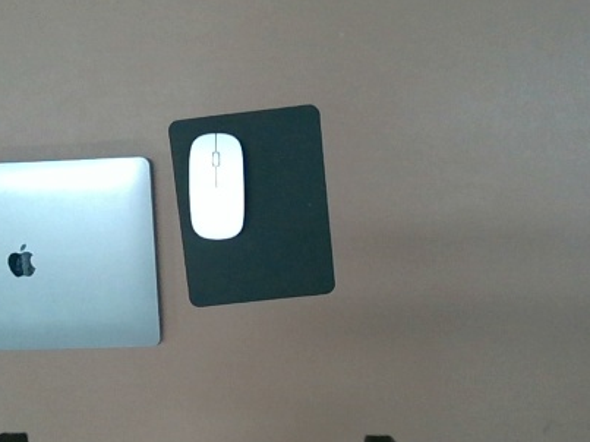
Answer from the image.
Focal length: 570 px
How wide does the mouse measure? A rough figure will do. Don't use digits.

Six centimetres.

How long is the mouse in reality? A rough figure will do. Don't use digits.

Eleven centimetres.

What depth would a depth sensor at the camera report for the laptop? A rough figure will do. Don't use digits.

Sixty-three centimetres.

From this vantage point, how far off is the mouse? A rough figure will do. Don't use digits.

Sixty-one centimetres.

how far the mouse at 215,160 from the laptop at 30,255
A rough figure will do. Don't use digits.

Twenty-three centimetres.

